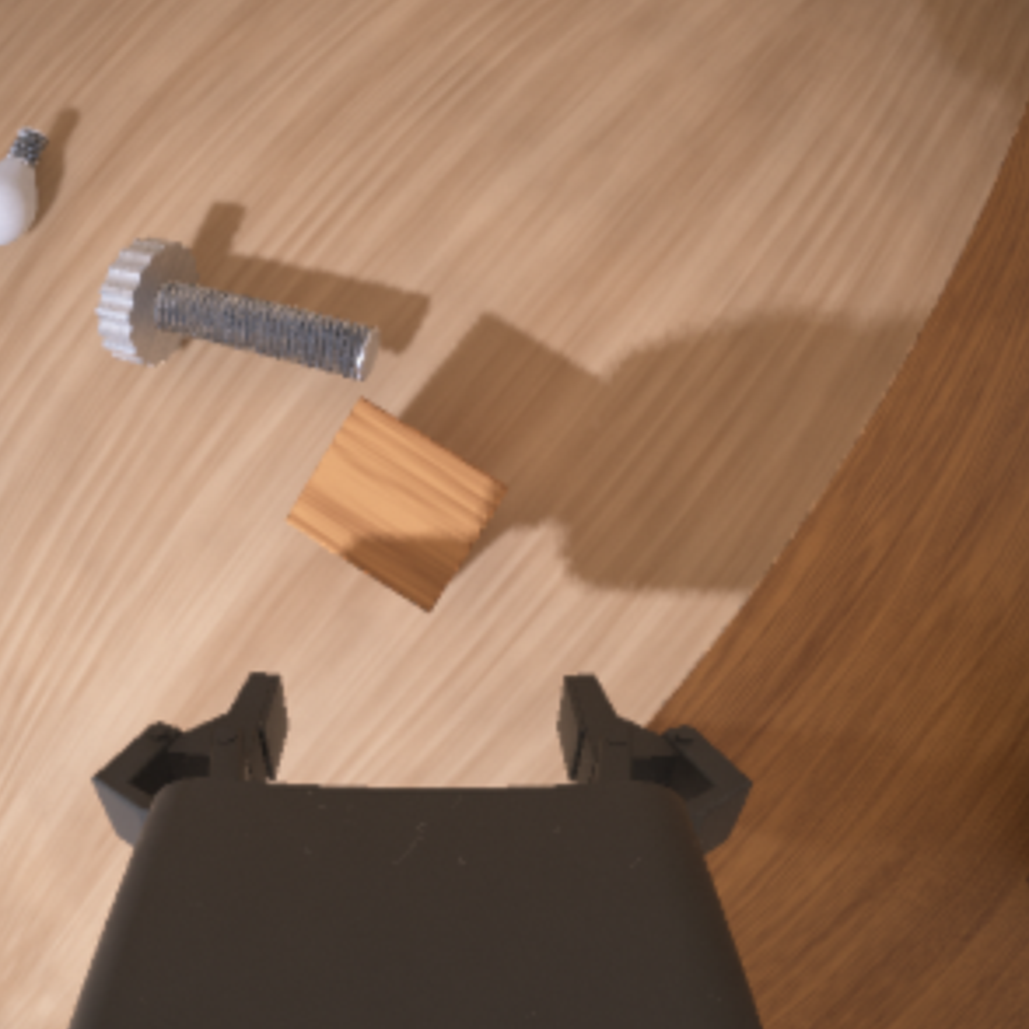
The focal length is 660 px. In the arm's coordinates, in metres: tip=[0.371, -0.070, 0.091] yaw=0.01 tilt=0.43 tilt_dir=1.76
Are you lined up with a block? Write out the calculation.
Block: pixel (397, 505)
Where the gripper would land: (445, 636)
Error right in the image ≈ -0.010 m
Error up in the image ≈ 0.047 m
Image right, in the arm's axes = (cos(yaw), sin(yaw)) = (cos(0.01), sin(0.01)) = (1.000, 0.010)
Image up, in the arm's axes = (-sin(yaw), cos(yaw)) = (-0.010, 1.000)
Move = error right × image right + error up × image up = -0.010 × (1.000, 0.010) + 0.047 × (-0.010, 1.000) = (-0.010, 0.047) m
Target = tip + move = (0.371, -0.070) + (-0.010, 0.047) = (0.361, -0.023) m
Length of the move = √((-0.010)² + 0.047²) = 0.048 m
Lined up (within 0.02 m)? 0.048 ≥ 0.02, so no
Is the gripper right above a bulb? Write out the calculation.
Bulb: pixel (5, 194)
Where the gripper would land: (445, 636)
Error right in the image ≈ -0.192 m
Error up in the image ≈ 0.185 m
Image right, in the arm's axes = (cos(yaw), sin(yaw)) = (cos(0.01), sin(0.01)) = (1.000, 0.010)
Image up, in the arm's axes = (-sin(yaw), cos(yaw)) = (-0.010, 1.000)
Move = error right × image right + error up × image up = -0.192 × (1.000, 0.010) + 0.185 × (-0.010, 1.000) = (-0.194, 0.183) m
Target = tip + move = (0.371, -0.070) + (-0.194, 0.183) = (0.177, 0.113) m
Length of the move = √((-0.194)² + 0.183²) = 0.267 m
Lined up (within 0.02 m)? 0.267 ≥ 0.02, so no
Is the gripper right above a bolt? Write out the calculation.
Bolt: pixel (232, 320)
Where the gripper would land: (445, 636)
Error right in the image ≈ -0.072 m
Error up in the image ≈ 0.111 m
Image right, in the arm's axes = (cos(yaw), sin(yaw)) = (cos(0.01), sin(0.01)) = (1.000, 0.010)
Image up, in the arm's axes = (-sin(yaw), cos(yaw)) = (-0.010, 1.000)
Move = error right × image right + error up × image up = -0.072 × (1.000, 0.010) + 0.111 × (-0.010, 1.000) = (-0.073, 0.110) m
Target = tip + move = (0.371, -0.070) + (-0.073, 0.110) = (0.298, 0.040) m
Length of the move = √((-0.073)² + 0.110²) = 0.132 m
Lined up (within 0.02 m)? 0.132 ≥ 0.02, so no
